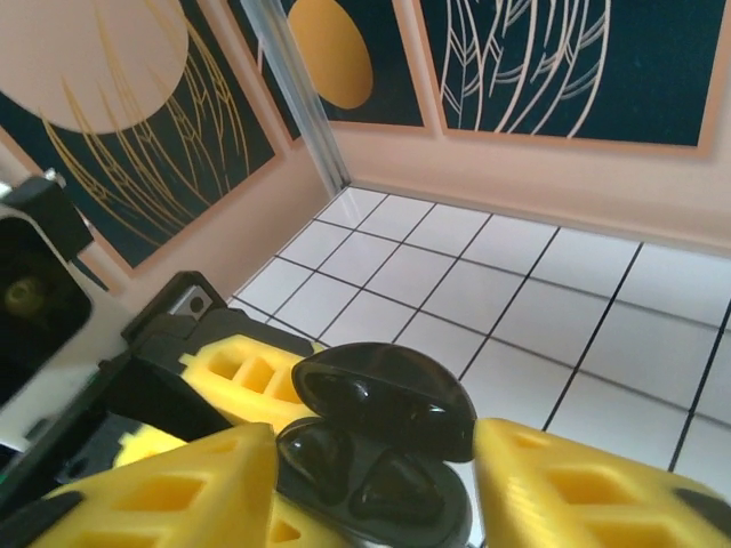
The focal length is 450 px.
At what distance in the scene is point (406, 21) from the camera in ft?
1.892

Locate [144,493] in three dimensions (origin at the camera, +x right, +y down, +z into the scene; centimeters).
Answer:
(-3.4, 3.4, 7.0)

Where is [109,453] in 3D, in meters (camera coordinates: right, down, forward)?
(-0.067, 0.046, 0.117)

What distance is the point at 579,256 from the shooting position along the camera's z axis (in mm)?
558

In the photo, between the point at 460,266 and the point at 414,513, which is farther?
the point at 460,266

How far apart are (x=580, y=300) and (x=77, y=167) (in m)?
0.651

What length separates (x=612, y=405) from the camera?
420 millimetres

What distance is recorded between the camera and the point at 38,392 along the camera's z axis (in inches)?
5.15

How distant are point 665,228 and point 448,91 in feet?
1.066

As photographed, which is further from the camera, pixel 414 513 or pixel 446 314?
pixel 446 314

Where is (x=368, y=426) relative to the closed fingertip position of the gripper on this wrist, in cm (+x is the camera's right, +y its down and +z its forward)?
(-0.1, 0.1, 1.4)

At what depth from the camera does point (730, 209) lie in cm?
48.4

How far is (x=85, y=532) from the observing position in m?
0.057

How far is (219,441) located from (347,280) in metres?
0.587

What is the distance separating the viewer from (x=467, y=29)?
532 mm

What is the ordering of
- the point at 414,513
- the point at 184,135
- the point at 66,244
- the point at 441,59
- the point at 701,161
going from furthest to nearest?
the point at 184,135
the point at 441,59
the point at 701,161
the point at 66,244
the point at 414,513

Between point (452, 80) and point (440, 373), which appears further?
point (452, 80)

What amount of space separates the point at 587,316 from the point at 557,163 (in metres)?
0.210

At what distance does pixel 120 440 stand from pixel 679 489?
123 millimetres

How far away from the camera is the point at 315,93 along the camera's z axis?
788 millimetres

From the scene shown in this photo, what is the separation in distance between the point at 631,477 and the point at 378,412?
0.052 meters

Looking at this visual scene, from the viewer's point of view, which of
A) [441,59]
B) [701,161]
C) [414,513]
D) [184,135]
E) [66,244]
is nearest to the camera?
[414,513]

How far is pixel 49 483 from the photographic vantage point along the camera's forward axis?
121mm

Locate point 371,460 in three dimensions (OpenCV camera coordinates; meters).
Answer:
(0.001, 0.041, 0.102)

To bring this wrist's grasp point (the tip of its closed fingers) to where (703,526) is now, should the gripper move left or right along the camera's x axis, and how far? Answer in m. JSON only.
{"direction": "right", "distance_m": 0.039}

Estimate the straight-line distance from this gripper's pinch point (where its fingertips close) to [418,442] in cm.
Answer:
1.3

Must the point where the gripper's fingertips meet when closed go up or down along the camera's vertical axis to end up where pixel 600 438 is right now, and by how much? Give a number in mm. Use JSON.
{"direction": "down", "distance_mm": 110}
